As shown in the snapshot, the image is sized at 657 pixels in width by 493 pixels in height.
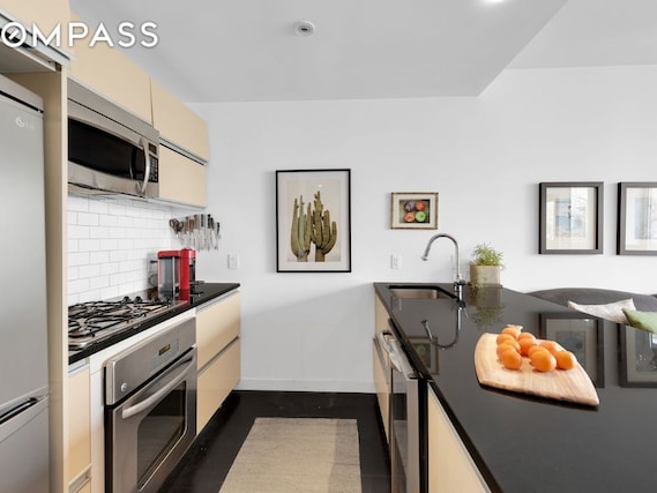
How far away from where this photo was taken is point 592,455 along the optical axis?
1.99ft

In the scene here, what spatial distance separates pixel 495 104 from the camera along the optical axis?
2808mm

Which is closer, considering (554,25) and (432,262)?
(554,25)

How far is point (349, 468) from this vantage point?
6.38ft

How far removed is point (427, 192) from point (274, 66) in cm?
147

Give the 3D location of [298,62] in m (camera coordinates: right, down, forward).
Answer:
(-0.20, -1.19, 2.27)

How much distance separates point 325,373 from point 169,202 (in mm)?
1794

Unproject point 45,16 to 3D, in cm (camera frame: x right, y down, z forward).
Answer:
(-85, -69, 104)

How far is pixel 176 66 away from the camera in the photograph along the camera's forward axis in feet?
7.55

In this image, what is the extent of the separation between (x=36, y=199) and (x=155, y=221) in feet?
5.53

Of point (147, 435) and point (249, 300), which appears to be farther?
point (249, 300)

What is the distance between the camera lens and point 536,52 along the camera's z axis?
2518 mm

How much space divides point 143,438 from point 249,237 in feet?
5.48

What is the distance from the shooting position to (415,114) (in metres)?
2.84

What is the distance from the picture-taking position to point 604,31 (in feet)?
7.45

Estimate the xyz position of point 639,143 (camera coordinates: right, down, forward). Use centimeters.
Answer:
(239, -79, 277)

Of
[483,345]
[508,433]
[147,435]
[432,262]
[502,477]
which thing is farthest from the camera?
[432,262]

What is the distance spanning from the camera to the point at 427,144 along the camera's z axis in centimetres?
285

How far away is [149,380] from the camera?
1.54 m

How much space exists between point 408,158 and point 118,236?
2.17m

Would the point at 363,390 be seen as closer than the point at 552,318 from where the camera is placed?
No

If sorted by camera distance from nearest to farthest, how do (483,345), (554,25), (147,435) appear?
(483,345), (147,435), (554,25)

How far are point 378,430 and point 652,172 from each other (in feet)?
9.30
